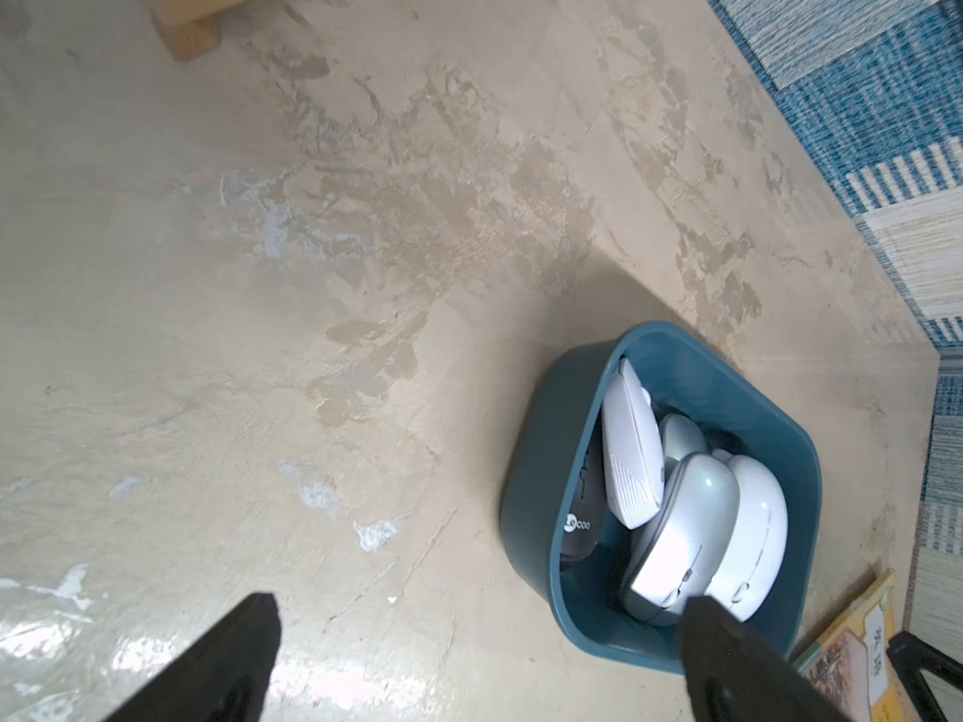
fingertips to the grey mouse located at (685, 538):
22 cm
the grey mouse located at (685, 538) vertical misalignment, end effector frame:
down: 12 cm
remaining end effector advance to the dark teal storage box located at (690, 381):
19 cm
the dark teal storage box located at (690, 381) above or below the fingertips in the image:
above
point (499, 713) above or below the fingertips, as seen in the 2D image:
below
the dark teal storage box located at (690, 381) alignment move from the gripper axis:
right: 14 cm, down: 4 cm
